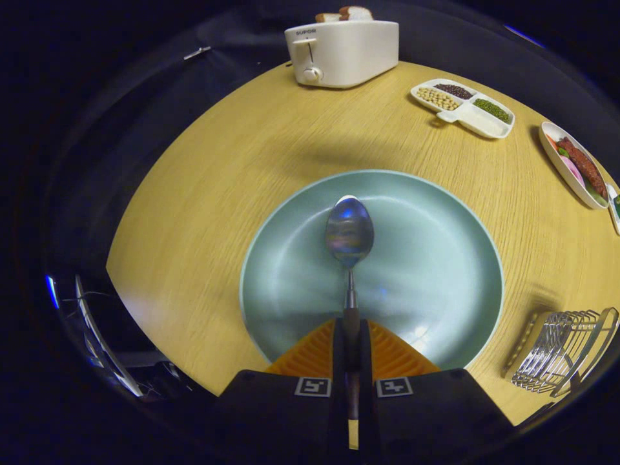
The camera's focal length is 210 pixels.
> Check if the green plate seen at (453,213) is closer to camera than the wooden table seen at (227,161).
A: No
B: Yes
B
> distance camera the spot at pixel (366,313)
A: 59cm
B: 15cm
C: 29cm
D: 116cm
B
> Checking: how far is the spot at pixel (236,328) from my camera right now?
A: 66cm
B: 43cm
C: 28cm
D: 18cm
D
> Which of the spot at pixel (495,279) and the spot at pixel (430,213) is at the greater distance from the camera?
A: the spot at pixel (430,213)
B: the spot at pixel (495,279)
A
> What's the distance between the wooden table seen at (227,161) and the green plate seen at (453,213)?
A: 58cm
B: 27cm
B
> How far from the camera would you say the spot at pixel (304,267) is?
A: 17cm
B: 27cm
A
